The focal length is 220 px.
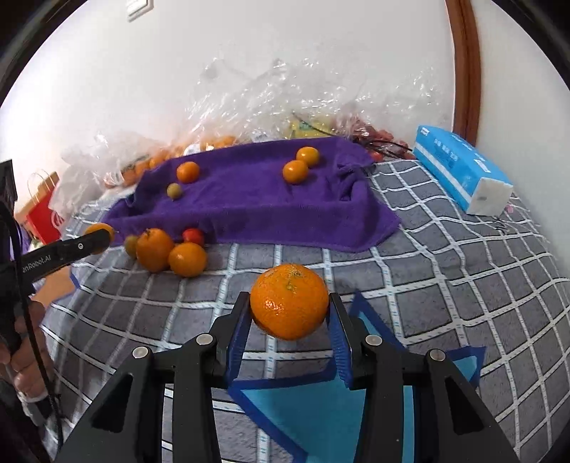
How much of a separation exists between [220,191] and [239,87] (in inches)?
10.22

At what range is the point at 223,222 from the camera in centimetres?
20.1

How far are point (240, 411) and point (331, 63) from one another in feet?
1.837

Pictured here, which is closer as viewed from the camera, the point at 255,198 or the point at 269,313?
the point at 269,313

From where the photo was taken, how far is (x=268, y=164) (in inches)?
13.27

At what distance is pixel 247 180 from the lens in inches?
12.12

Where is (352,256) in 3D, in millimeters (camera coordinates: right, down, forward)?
(54, 12, 179)

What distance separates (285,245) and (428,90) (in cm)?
42.2

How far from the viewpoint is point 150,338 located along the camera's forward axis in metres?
0.138

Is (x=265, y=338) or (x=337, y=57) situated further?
(x=337, y=57)

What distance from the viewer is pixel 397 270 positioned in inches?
5.99

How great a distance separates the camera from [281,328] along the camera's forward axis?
99 millimetres

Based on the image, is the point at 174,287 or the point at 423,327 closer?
the point at 423,327

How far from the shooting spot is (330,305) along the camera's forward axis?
10.8 centimetres

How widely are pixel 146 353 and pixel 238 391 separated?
0.068 meters

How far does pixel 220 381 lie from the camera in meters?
0.064

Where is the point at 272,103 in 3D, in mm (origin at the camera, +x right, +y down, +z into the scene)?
(-32, -269, 363)

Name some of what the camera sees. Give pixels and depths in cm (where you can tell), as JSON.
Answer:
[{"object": "greenish fruit", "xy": [175, 191], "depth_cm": 28.9}, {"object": "dimpled mandarin", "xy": [289, 301], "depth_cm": 10.0}, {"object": "red paper bag", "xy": [43, 217]}, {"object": "blue tissue box", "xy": [460, 175], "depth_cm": 19.5}, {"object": "purple towel", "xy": [249, 203]}]
